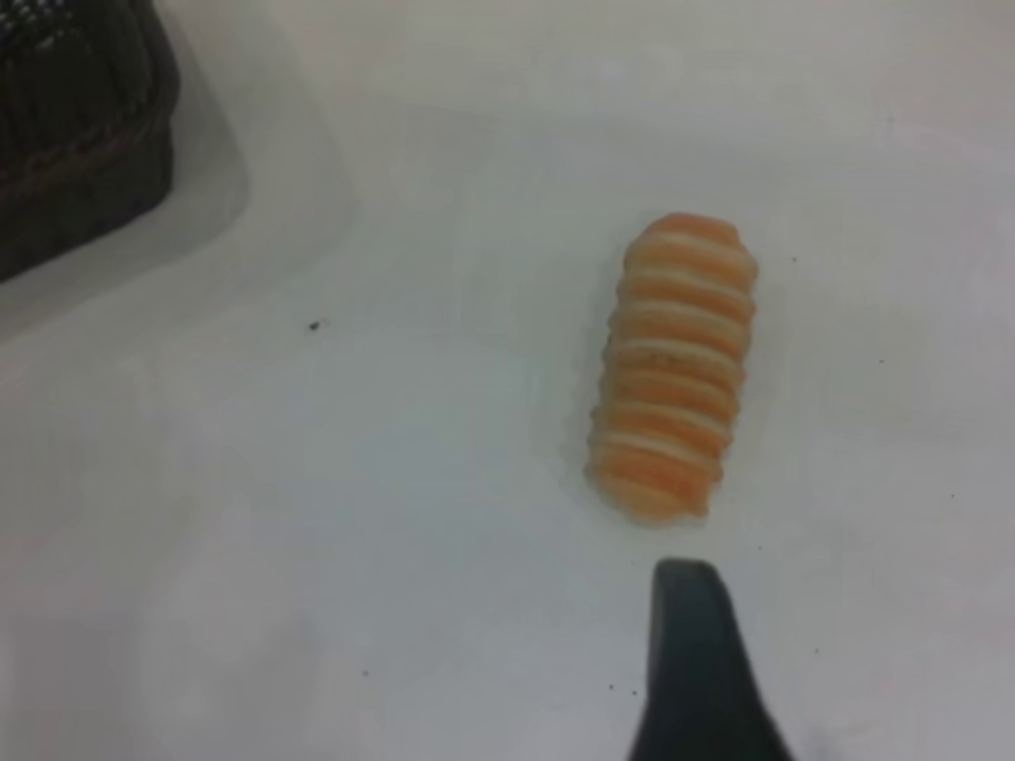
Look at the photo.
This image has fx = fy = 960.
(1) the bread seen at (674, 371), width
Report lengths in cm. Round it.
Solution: 6cm.
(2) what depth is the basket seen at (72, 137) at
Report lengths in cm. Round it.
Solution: 46cm.
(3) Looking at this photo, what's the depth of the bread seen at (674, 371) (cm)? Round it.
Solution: 42cm.
